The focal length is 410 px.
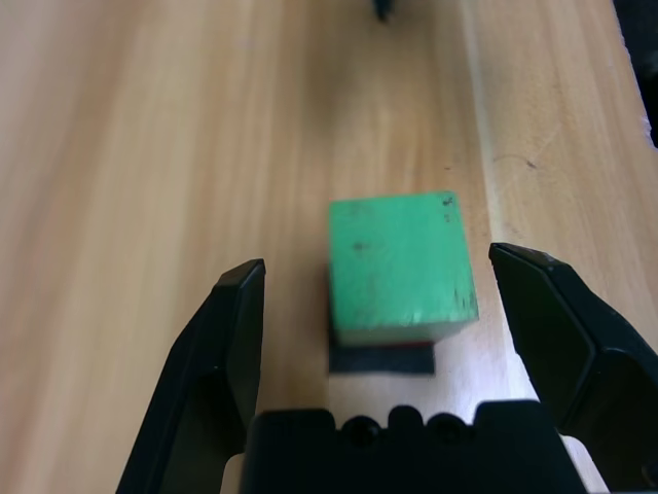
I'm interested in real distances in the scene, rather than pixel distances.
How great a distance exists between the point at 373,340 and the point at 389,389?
37mm

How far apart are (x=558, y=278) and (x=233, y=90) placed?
0.211 m

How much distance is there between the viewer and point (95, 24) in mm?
267

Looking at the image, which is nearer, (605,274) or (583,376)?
(583,376)

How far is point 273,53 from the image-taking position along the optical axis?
250 mm

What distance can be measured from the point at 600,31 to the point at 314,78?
0.173 m

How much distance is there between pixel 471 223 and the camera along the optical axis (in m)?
0.206

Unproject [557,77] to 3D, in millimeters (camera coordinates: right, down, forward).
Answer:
(130, -98, 231)

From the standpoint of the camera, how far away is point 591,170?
21.0 cm

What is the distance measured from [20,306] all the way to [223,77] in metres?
0.167

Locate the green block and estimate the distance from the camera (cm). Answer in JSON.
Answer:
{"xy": [400, 263], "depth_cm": 13.1}

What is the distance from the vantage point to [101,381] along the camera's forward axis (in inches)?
7.49

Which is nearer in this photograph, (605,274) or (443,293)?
(443,293)

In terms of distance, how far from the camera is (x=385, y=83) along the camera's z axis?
0.237m

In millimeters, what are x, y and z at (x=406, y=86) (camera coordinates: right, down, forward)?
(45, -94, 235)

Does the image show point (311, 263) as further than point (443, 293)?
Yes

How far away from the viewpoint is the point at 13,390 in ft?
0.625

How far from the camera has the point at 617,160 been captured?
211mm
